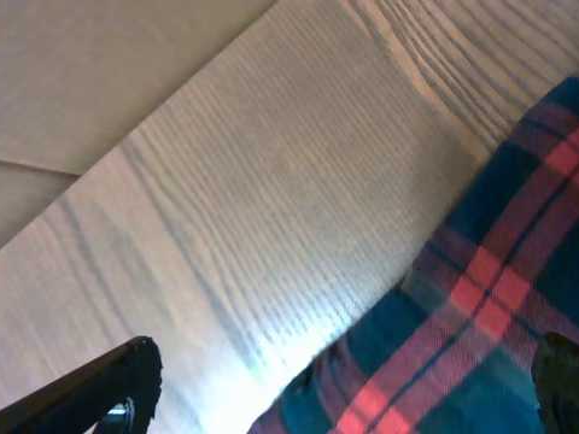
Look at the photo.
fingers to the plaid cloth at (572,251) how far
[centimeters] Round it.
13 centimetres
